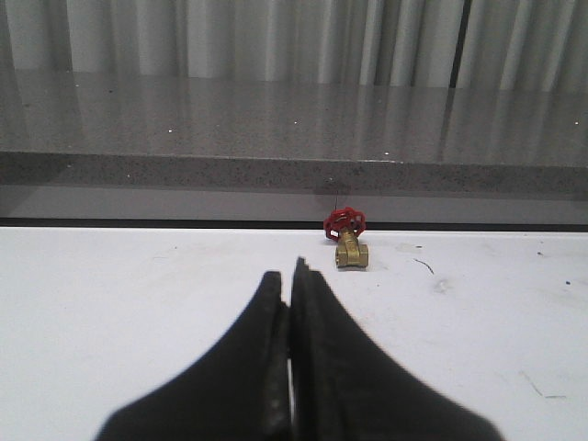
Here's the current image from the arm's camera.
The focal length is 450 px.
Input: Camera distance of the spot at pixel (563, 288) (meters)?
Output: ~0.485 m
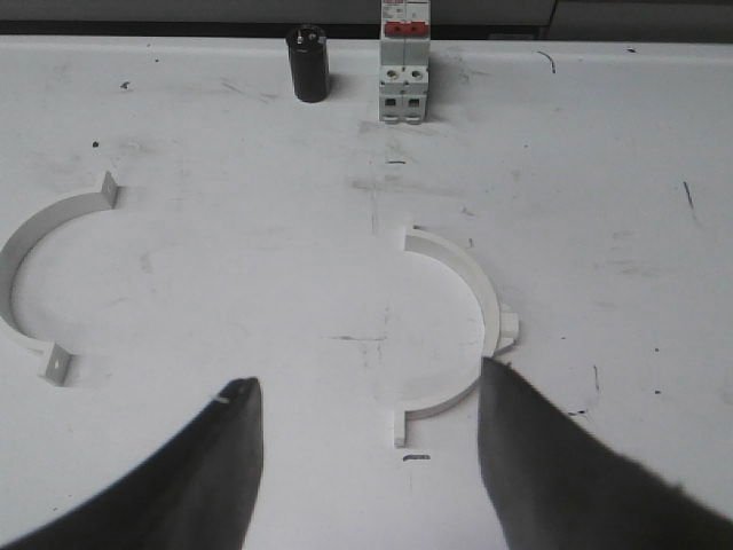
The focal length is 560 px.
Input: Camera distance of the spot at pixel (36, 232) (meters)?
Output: ~0.393 m
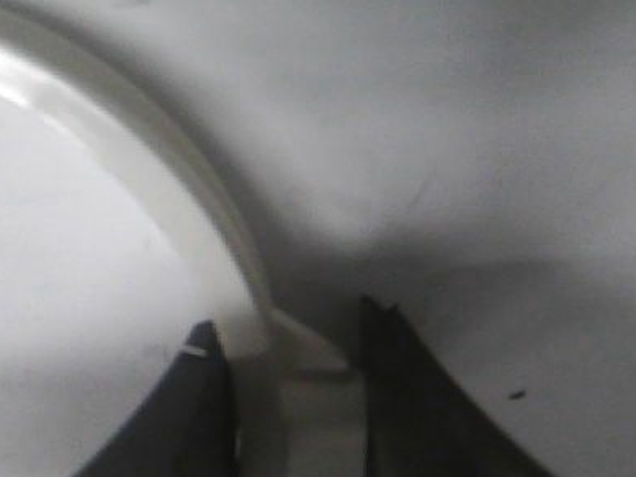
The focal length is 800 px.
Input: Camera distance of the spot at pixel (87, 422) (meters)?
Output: ~0.132 m
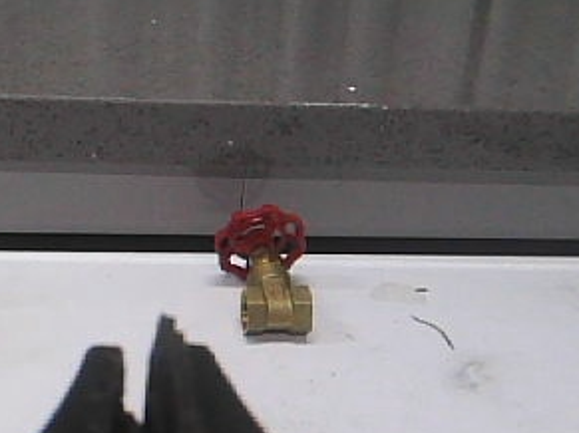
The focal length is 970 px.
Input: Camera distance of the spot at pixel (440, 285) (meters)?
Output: ~0.582 m
